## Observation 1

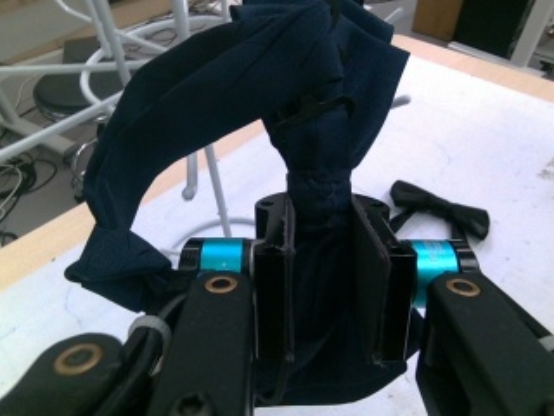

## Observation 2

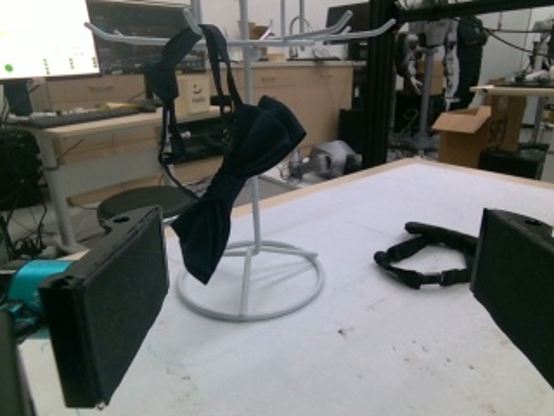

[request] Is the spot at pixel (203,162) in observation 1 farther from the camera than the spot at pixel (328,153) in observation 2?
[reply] No.
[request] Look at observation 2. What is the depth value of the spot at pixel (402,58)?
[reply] 336.3cm.
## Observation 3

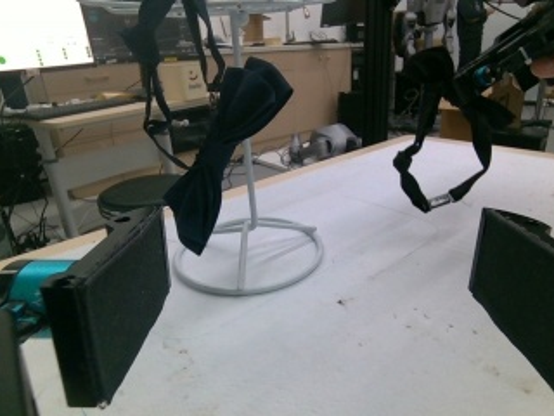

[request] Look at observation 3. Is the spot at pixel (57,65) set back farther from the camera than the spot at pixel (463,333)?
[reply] Yes.
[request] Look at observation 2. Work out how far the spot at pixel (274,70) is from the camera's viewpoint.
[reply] 289.6cm.
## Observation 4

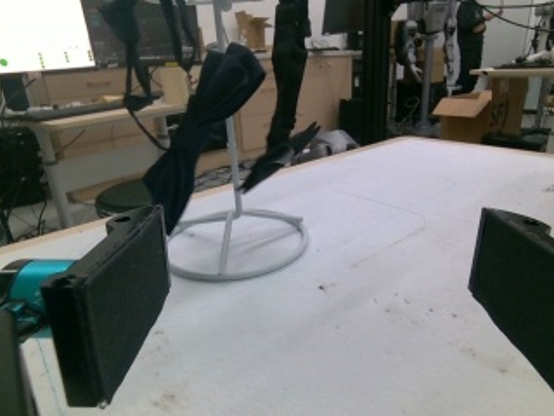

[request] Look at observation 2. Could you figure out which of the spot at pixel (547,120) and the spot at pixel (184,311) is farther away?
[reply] The spot at pixel (547,120).
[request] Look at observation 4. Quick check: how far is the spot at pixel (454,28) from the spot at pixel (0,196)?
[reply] 369.8cm.
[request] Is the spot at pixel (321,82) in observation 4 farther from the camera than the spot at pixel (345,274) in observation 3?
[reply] Yes.
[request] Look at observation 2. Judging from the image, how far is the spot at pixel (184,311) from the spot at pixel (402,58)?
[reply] 358.4cm.
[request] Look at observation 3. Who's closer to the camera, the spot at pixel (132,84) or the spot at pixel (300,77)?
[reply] The spot at pixel (132,84).
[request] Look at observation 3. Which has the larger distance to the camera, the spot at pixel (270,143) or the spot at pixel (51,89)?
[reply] The spot at pixel (270,143).
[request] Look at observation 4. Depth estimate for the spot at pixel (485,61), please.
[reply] 345.5cm.
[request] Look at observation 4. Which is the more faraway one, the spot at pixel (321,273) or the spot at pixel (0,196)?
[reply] The spot at pixel (0,196).
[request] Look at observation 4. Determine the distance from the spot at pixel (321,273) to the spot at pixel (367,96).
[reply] 141.8cm.
